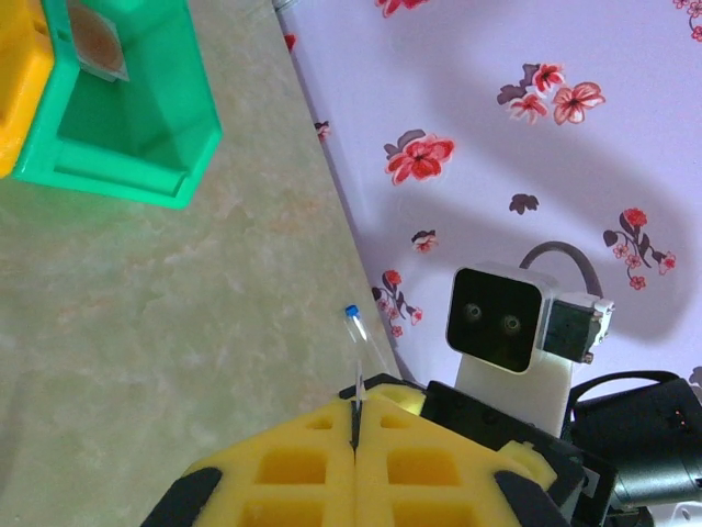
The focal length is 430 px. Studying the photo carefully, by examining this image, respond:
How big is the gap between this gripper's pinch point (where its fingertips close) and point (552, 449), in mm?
107

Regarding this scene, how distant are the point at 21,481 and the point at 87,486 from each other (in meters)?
0.034

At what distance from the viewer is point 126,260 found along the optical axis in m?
0.303

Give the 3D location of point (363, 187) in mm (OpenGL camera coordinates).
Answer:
(22, 133, -755)

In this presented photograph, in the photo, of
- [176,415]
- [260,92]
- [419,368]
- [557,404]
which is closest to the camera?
[557,404]

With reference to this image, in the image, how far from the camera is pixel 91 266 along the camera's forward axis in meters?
0.278

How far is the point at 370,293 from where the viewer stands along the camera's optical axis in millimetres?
691

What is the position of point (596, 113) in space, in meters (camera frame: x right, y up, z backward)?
(0.355, 0.216, -0.618)

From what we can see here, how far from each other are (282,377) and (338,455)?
365mm

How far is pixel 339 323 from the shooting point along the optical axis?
22.04 inches

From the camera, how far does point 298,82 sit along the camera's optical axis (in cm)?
71.4

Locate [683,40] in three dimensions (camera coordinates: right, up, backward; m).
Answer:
(0.446, 0.298, -0.573)

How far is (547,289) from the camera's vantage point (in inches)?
7.05

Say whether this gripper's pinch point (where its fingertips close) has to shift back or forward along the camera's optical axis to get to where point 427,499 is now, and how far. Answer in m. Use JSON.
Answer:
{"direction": "back", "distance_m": 0.037}

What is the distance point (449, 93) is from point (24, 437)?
675 mm

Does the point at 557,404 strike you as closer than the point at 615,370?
Yes

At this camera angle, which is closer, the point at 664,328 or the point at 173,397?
the point at 173,397

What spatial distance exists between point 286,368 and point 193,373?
0.395 ft

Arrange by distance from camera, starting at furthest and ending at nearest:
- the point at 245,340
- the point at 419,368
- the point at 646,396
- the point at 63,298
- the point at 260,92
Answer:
the point at 419,368 → the point at 260,92 → the point at 245,340 → the point at 63,298 → the point at 646,396

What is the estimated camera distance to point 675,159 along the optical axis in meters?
0.590

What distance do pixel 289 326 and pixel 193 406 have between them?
15.7 centimetres

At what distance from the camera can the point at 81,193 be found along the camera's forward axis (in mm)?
289

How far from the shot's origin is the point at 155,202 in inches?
12.09

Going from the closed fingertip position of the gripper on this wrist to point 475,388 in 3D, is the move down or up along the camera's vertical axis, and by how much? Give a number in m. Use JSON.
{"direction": "down", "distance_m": 0.030}

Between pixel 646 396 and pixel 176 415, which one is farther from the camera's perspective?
pixel 176 415

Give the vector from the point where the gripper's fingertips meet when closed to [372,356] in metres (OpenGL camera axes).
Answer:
(0.029, -0.102, -0.516)

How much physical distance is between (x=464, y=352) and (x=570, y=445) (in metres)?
0.055
